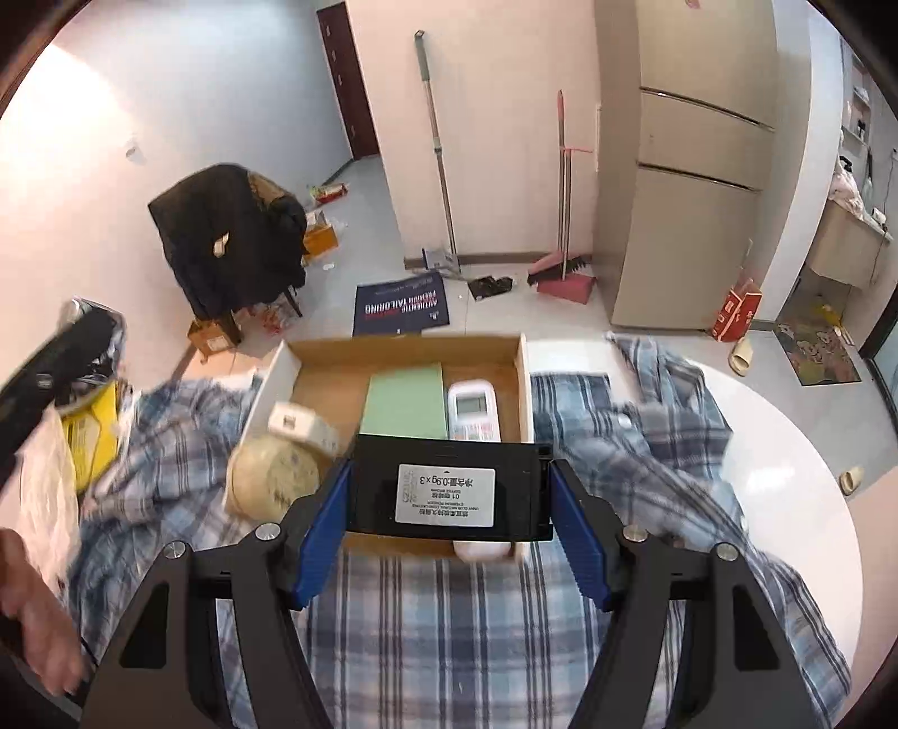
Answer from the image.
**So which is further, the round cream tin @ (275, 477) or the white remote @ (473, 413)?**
the white remote

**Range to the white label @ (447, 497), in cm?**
It's 10.5 centimeters away.

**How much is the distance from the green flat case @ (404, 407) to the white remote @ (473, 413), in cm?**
5.6 centimeters or so.

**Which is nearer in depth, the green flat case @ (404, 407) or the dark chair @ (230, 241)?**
The green flat case is the nearer one.

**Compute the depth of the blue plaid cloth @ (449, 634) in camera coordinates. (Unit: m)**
0.191 meters.

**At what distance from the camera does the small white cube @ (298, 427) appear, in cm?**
23.7 centimeters or so.

